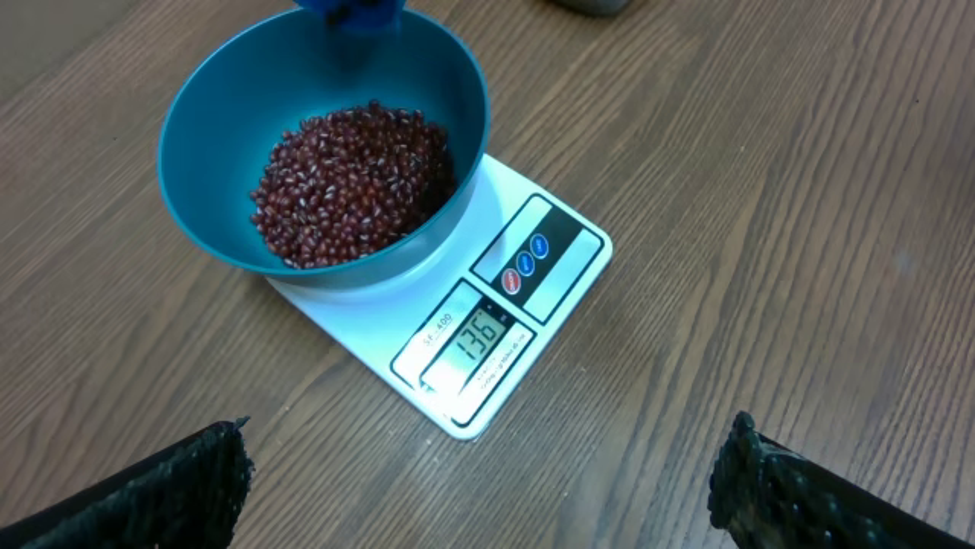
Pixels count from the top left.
<question>Distance of the beans near (354,182) from the gripper fingertips? Answer in millimetres.</question>
<answer>215 mm</answer>
<question>how far sideways is the display near (480,331) from the tool tip
Answer in millimetres.</question>
<answer>Left 5 mm</answer>
<question>Vertically, in the tool's frame, how far is it from the tool tip's line to the bowl near (206,124)? Answer in millimetres.</question>
<answer>Up 29 mm</answer>
<question>Is the scale near (381,330) inside 100 mm of the manipulator's finger tips? Answer yes or no.</question>
<answer>No</answer>
<question>Should the hand be moved left or right to match up with the bowl near (206,124)?</question>
<answer>Left</answer>
